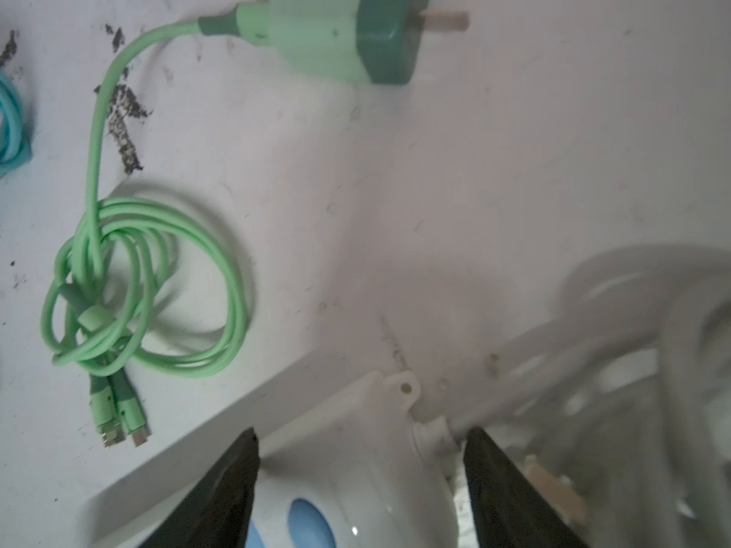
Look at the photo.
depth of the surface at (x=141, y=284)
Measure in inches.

~5.1 in

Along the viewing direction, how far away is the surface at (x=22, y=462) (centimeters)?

~16.9 cm

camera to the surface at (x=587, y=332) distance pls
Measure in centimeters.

~9.7 cm

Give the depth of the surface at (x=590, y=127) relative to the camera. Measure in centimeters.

~9.4 cm

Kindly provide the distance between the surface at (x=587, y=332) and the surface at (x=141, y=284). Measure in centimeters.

~16.8 cm

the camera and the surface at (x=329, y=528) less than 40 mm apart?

no

